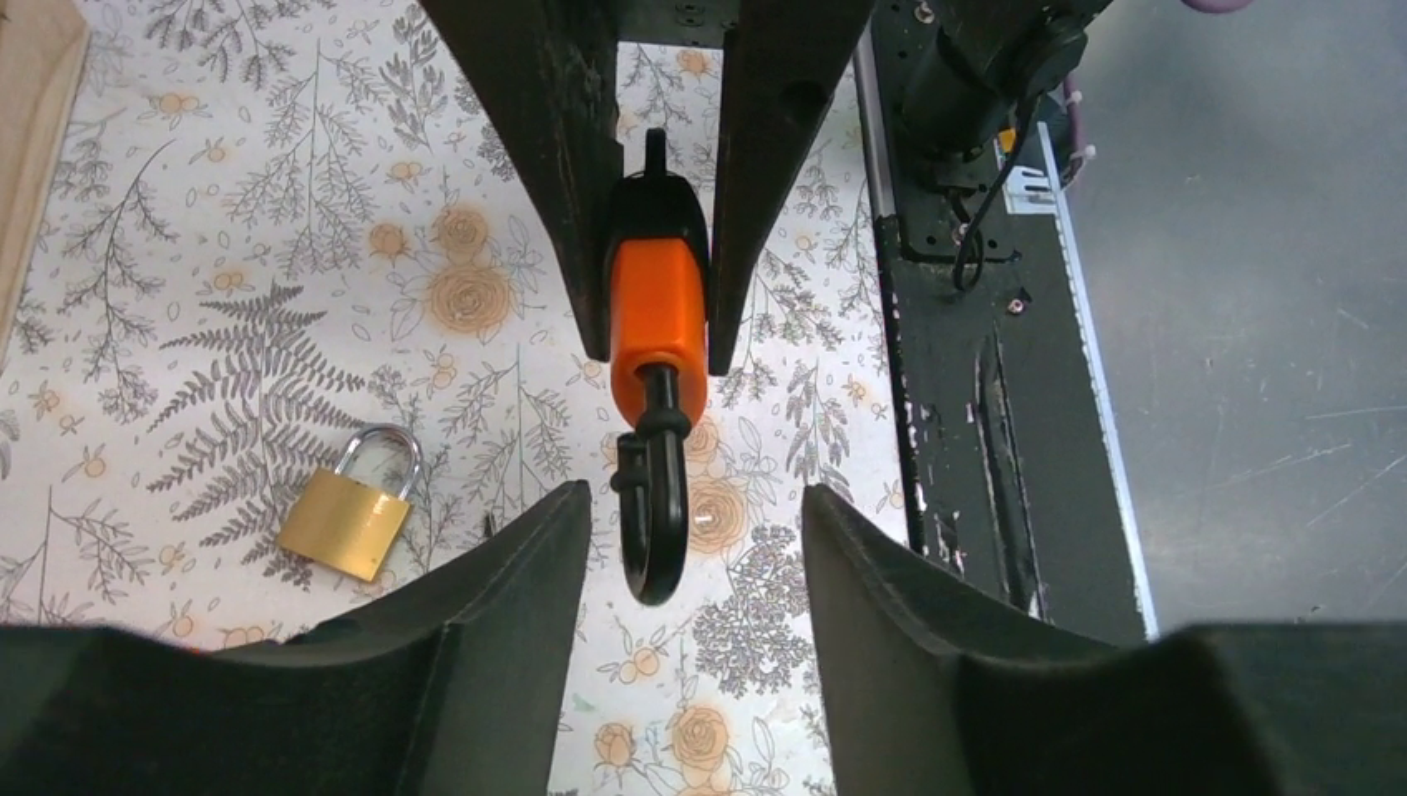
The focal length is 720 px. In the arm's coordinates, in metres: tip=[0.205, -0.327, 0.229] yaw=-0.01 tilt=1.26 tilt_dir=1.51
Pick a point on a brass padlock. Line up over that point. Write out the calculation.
Brass padlock: pixel (344, 521)
Going straight down, the gripper lands at: (696, 495)
Error right in the image ≈ -0.138 m
Error up in the image ≈ 0.033 m (as if seen from straight overhead; perspective puts the point's pixel below the landing spot)
Image right, in the arm's axes = (cos(yaw), sin(yaw)) = (cos(-0.01), sin(-0.01)) = (1.000, -0.010)
Image up, in the arm's axes = (-sin(yaw), cos(yaw)) = (0.010, 1.000)
Move = error right · image right + error up · image up = -0.138 · (1.000, -0.010) + 0.033 · (0.010, 1.000) = (-0.138, 0.034) m
Goal = tip + move = (0.205, -0.327) + (-0.138, 0.034) = (0.067, -0.293) m
Length of the move = √((-0.138)² + 0.034²) = 0.142 m
Lined up already (within 0.02 m)? 0.142 ≥ 0.02, so no
